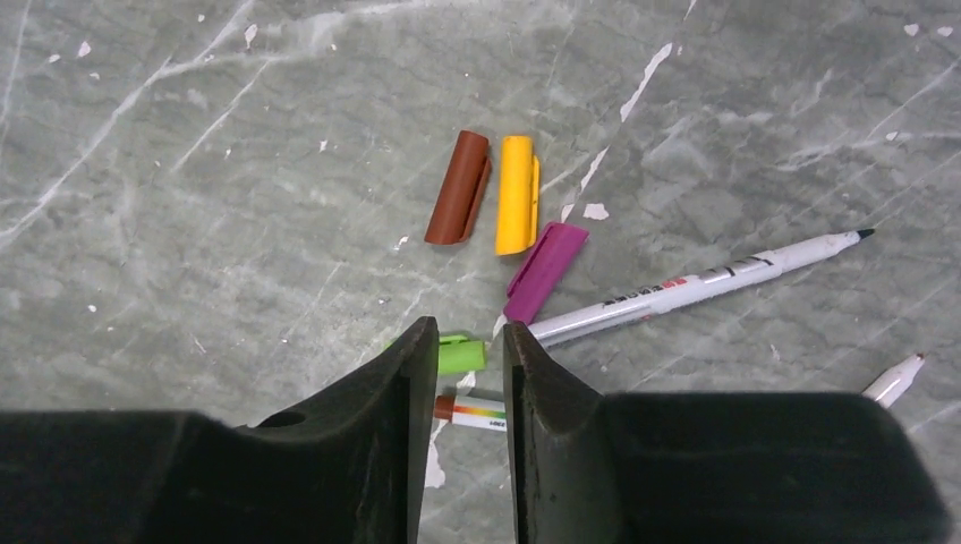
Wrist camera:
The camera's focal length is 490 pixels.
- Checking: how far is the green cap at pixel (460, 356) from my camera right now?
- 185 millimetres
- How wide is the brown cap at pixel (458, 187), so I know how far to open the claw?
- 15 millimetres
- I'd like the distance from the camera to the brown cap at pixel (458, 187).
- 176 millimetres
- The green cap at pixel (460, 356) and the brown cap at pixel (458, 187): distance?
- 63 millimetres
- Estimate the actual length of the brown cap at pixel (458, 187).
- 41 millimetres
